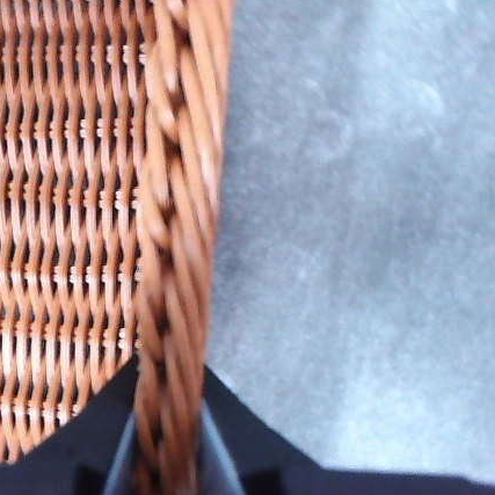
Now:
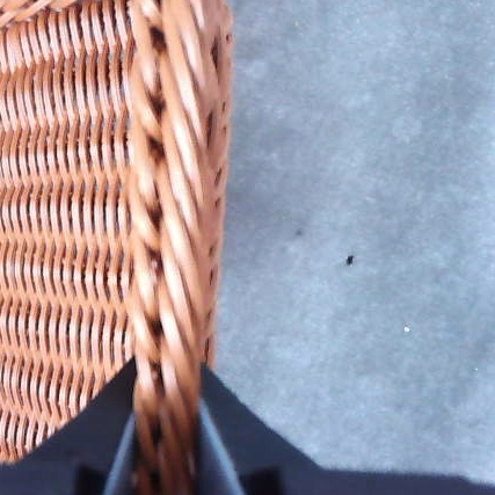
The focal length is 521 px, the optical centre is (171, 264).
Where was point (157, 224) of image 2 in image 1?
moved
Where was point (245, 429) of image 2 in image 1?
on the gripper
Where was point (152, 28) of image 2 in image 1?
moved
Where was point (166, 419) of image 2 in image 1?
moved
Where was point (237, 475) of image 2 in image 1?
on the gripper
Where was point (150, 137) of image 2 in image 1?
moved
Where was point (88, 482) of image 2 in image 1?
on the gripper
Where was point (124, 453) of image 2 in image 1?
on the gripper
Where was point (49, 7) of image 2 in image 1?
out of view
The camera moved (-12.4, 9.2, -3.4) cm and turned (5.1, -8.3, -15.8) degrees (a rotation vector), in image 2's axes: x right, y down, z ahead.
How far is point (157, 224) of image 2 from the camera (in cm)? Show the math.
In image 1: it moved, so can't triangulate
Depth ~ 9.5 cm
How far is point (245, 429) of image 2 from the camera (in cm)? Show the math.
In image 1: it moves with the camera, so can't triangulate
Depth ~ 9.2 cm
